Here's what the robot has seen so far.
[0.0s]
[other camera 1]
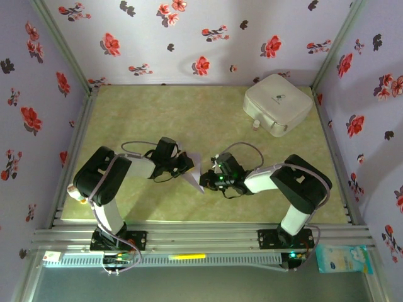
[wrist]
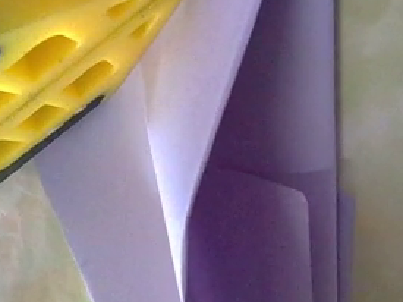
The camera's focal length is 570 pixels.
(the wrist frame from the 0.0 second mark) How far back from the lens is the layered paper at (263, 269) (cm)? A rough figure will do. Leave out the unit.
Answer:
9
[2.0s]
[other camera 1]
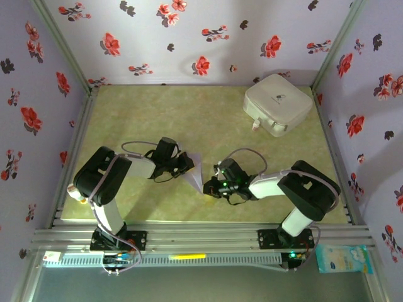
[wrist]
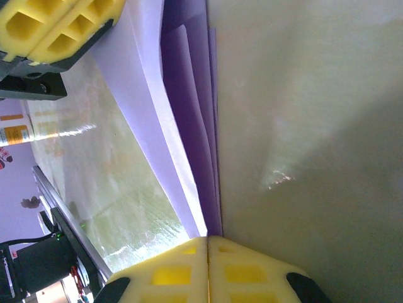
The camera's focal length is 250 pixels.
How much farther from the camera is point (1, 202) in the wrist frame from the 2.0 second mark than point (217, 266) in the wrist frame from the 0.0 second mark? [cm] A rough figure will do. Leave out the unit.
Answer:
46
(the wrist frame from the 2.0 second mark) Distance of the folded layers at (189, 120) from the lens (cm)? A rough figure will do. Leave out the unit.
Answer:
9
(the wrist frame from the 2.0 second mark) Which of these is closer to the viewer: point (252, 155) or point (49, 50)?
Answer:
point (252, 155)
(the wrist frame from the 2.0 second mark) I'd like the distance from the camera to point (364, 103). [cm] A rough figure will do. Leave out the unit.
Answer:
5
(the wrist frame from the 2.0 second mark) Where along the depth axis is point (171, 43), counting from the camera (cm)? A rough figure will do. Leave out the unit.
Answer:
8
